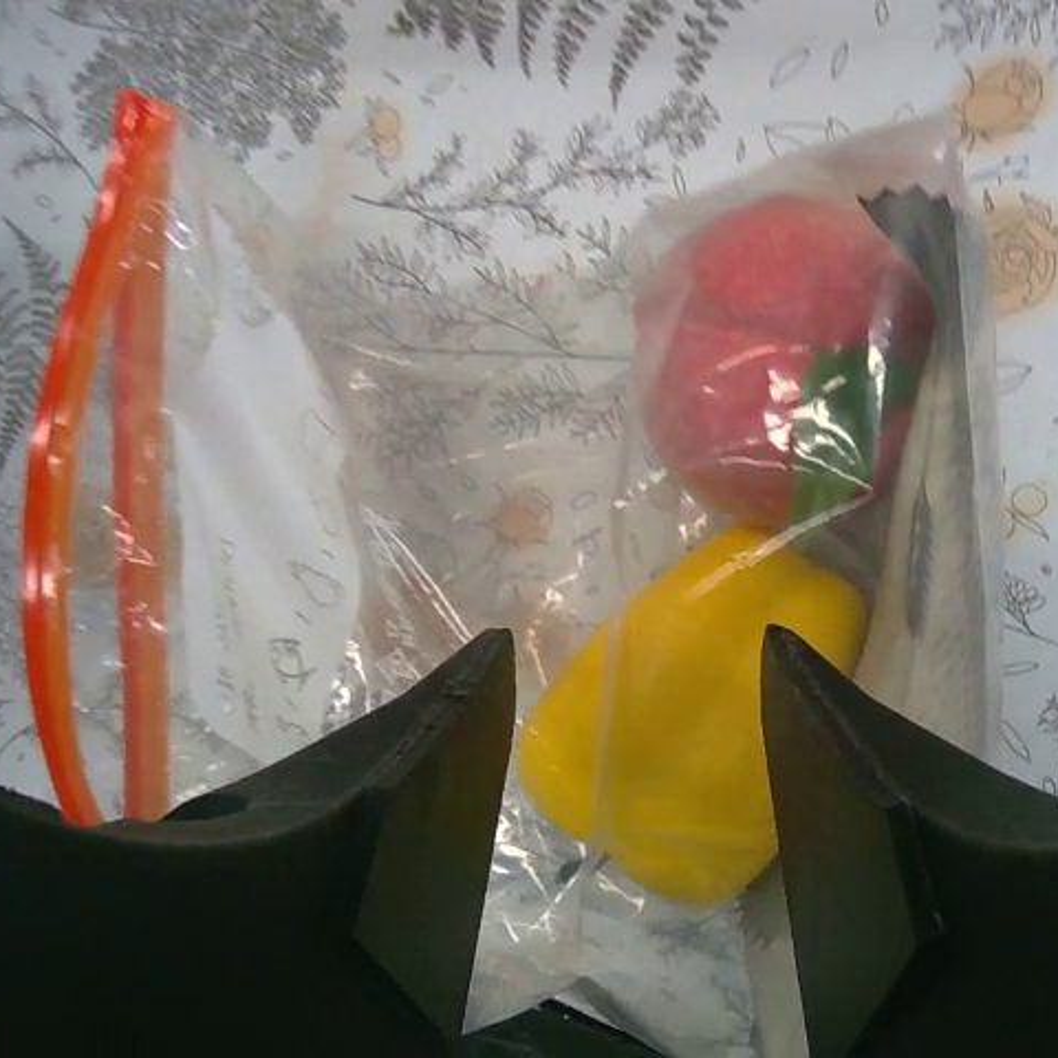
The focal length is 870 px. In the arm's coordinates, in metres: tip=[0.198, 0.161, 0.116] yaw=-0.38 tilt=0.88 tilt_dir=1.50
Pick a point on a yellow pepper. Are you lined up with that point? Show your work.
Yellow pepper: pixel (640, 743)
Where the gripper would land if lowered straight down: (693, 623)
Offset right in the image ≈ -0.012 m
Offset up in the image ≈ -0.026 m
Image right, in the arm's axes = (cos(yaw), sin(yaw)) = (cos(-0.38), sin(-0.38)) = (0.929, -0.371)
Image up, in the arm's axes = (-sin(yaw), cos(yaw)) = (0.371, 0.929)
Move = offset right × image right + offset up × image up = -0.012 × (0.929, -0.371) + (-0.026) × (0.371, 0.929) = (-0.021, -0.020) m
Target = tip + move = (0.198, 0.161) + (-0.021, -0.020) = (0.177, 0.141) m
Distance to move = √((-0.021)² + (-0.020)²) = 0.029 m
Lined up (within 0.02 m)? 0.029 ≥ 0.02, so no
